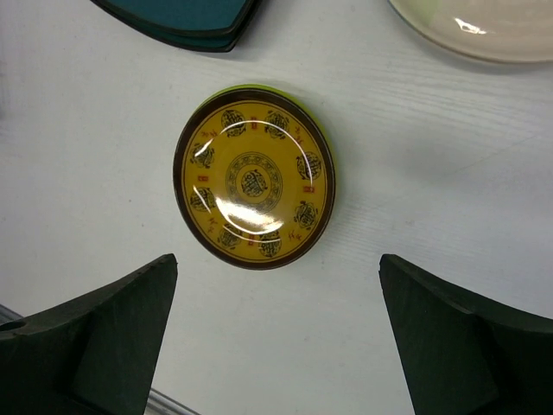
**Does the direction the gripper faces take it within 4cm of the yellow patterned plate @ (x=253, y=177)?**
Nope

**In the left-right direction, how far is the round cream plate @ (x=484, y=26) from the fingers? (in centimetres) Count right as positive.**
13.2

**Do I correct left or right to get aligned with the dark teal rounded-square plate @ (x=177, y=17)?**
left

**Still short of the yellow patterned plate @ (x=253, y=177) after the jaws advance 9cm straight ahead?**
Yep

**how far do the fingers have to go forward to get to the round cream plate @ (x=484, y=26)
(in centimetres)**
14.6

